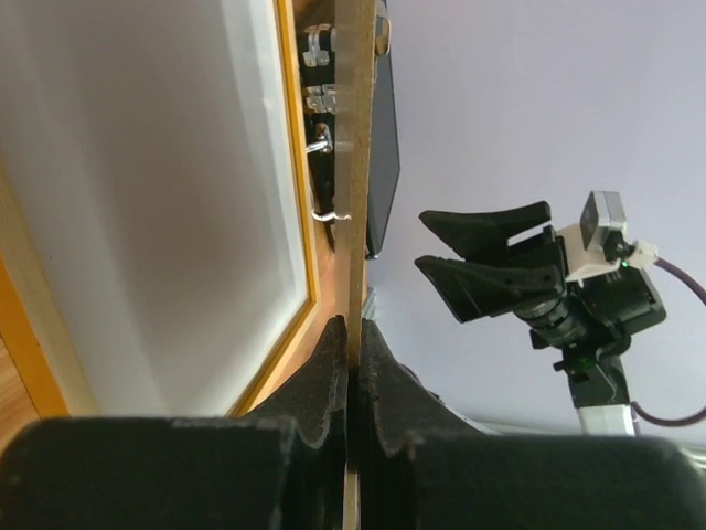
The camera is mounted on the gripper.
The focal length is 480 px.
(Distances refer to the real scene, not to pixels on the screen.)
Q: Based on this photo, what's the distance between the spot at pixel (618, 282) and the spot at pixel (22, 285)? Answer in a sentence.
A: Going straight from the spot at pixel (618, 282) to the spot at pixel (22, 285) covers 45.0 cm.
Q: Based on this photo, what's the distance between the spot at pixel (50, 128) and the spot at pixel (440, 34)? Answer in a sentence.
A: Going straight from the spot at pixel (50, 128) to the spot at pixel (440, 34) covers 64.7 cm.
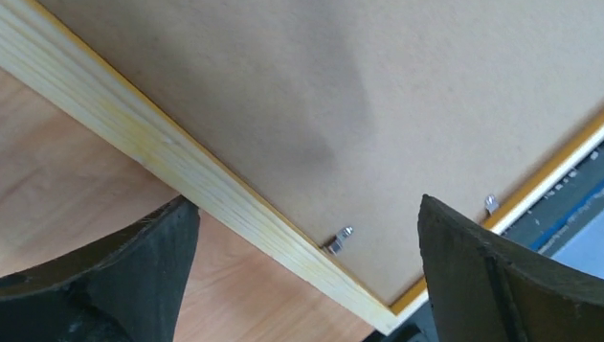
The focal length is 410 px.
Q: Based on this photo, what's the distance between the spot at pixel (300, 261) and the spot at pixel (68, 54)? Answer in a sentence.
A: Going straight from the spot at pixel (300, 261) to the spot at pixel (68, 54) covers 13.0 cm.
Q: Based on this photo, what's the distance between the spot at pixel (97, 332) and the spot at pixel (159, 88)? Answer in a sentence.
A: Going straight from the spot at pixel (97, 332) to the spot at pixel (159, 88) covers 7.5 cm.
